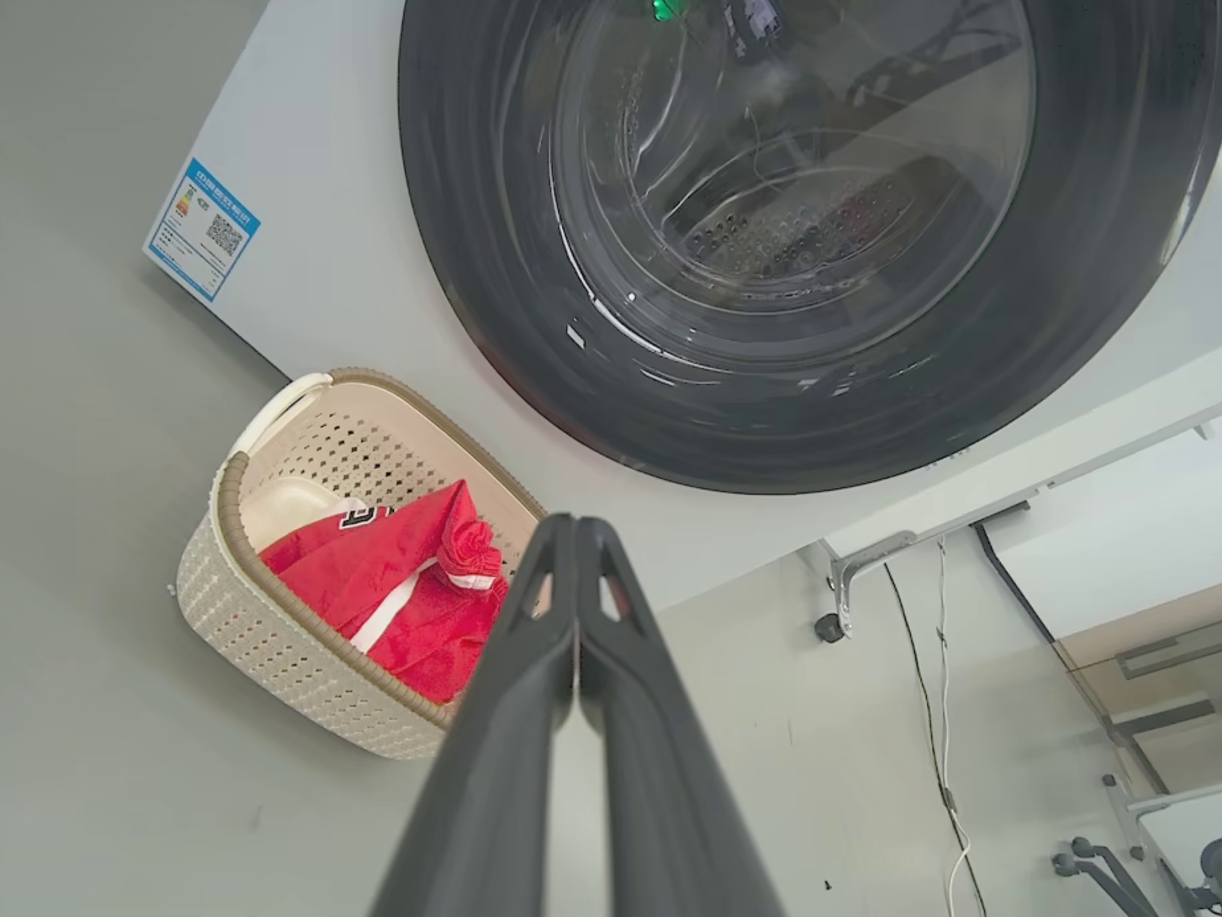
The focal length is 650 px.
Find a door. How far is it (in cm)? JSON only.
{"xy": [821, 401], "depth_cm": 46.3}
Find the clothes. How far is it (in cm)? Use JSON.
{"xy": [398, 585], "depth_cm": 47.9}
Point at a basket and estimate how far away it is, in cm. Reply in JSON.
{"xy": [292, 641], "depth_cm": 38.8}
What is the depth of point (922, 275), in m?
0.44
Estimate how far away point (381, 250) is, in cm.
49.1
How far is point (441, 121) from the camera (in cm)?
39.7
